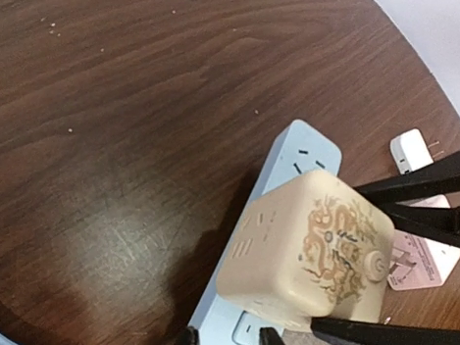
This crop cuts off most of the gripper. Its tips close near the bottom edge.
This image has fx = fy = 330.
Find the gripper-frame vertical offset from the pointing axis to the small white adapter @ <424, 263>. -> down: 7.6 cm
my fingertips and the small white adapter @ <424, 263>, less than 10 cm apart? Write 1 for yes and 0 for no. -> 0
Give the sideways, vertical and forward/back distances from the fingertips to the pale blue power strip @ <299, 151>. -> right: 4.5 cm, up: 1.2 cm, forward: 13.2 cm
